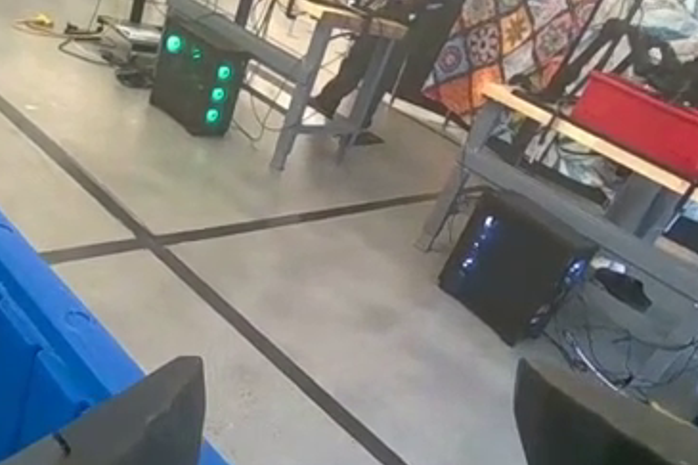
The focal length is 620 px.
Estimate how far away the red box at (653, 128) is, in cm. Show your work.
Actual span: about 20.8 cm
Opposite edges: (642, 156), (665, 102)
Span in the image = sqrt((665 - 642)^2 + (156 - 102)^2) = 59 px
Depth = focal length * actual span / span in the image = 620 * 20.8 / 59 = 218.6 cm
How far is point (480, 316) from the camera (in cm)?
263.6
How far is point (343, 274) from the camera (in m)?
2.583
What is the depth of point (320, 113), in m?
3.583
